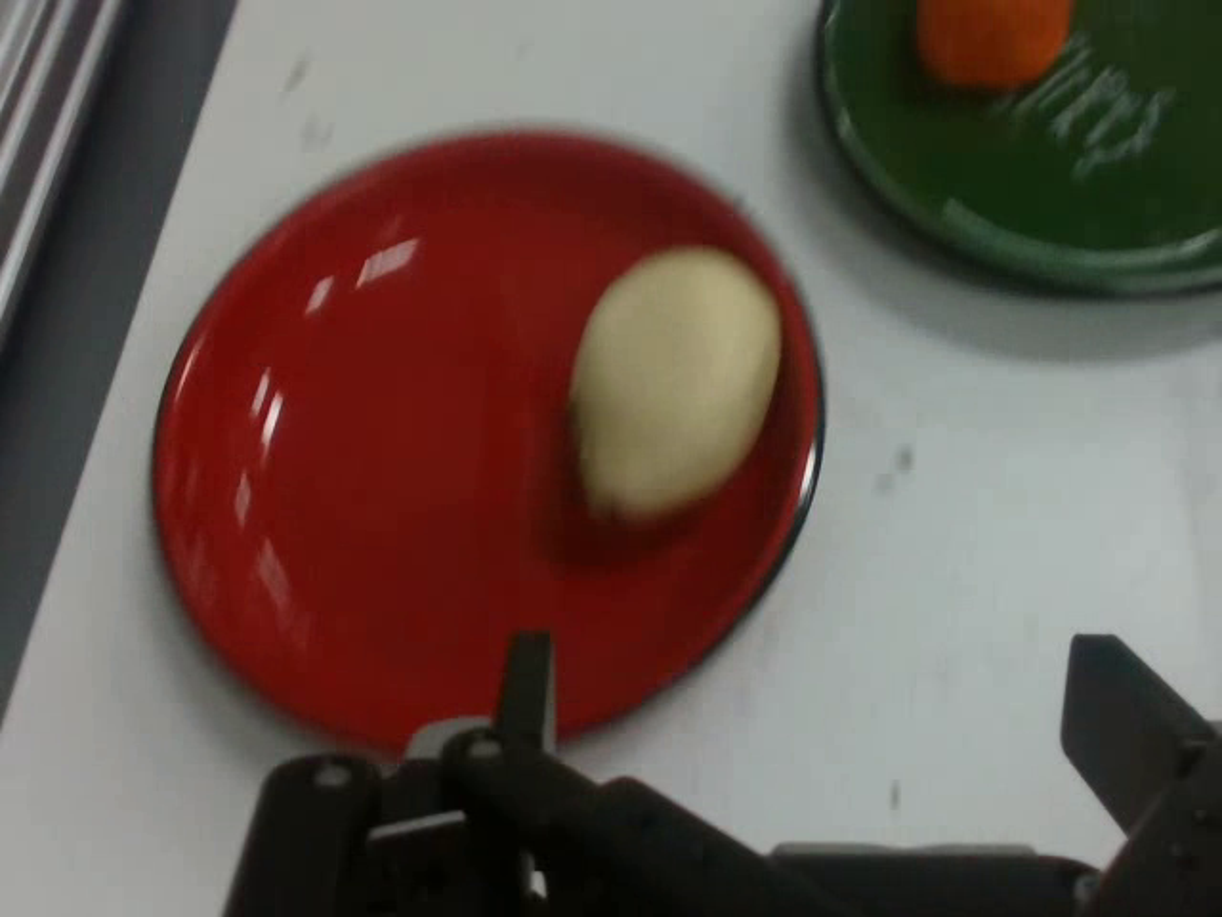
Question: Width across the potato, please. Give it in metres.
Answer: 0.068

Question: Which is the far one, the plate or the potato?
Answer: plate

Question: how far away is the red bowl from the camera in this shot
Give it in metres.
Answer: 0.450

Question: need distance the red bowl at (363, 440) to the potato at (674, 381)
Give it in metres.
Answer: 0.137

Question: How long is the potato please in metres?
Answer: 0.100

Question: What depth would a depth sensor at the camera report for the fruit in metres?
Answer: 0.462

